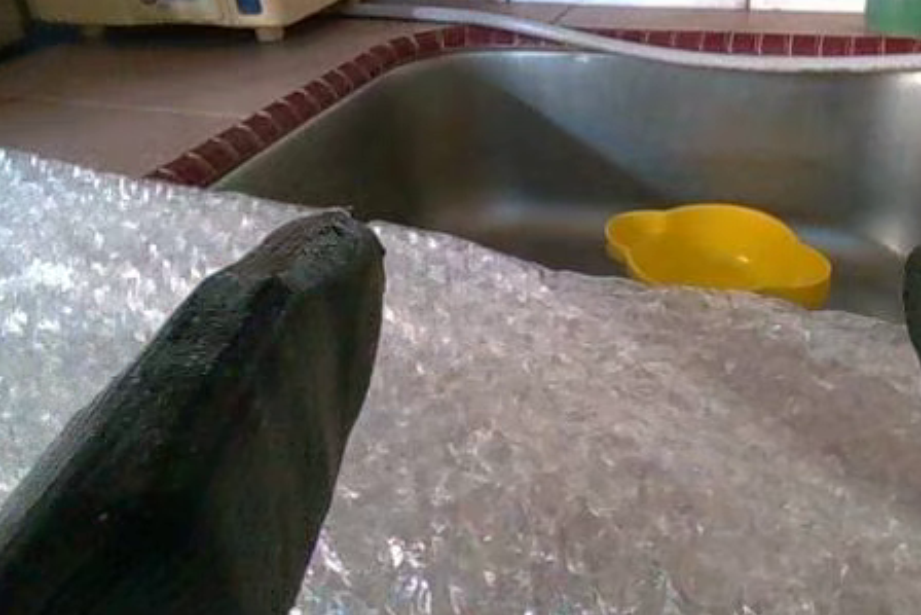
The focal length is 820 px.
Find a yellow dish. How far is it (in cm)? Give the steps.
Pixel: (716, 251)
Endpoints: (604, 231), (830, 264)
Size in the image = √((830 - 604)² + (264 - 231)²) = 228 px
True size ≈ 14.2 cm
Distance from the camera = focal length · true size / size in the image = 820 · 14.2 / 228 = 51.1 cm
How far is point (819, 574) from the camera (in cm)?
14.3
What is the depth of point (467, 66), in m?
0.597
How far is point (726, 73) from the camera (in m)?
0.546
